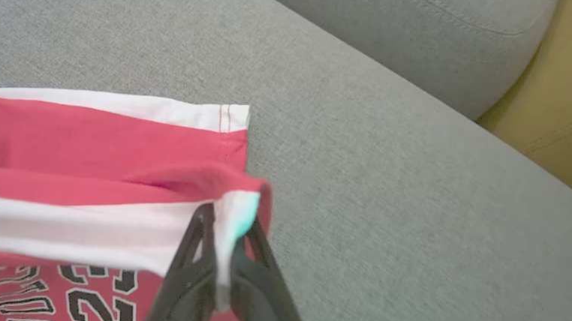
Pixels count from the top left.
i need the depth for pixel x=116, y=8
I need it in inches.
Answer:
10.3 in.
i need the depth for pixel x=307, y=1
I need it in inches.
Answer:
16.5 in.
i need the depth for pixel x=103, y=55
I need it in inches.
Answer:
9.4 in.
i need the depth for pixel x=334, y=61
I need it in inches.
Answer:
11.7 in.
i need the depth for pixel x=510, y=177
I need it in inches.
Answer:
11.7 in.
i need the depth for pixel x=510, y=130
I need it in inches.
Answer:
18.2 in.
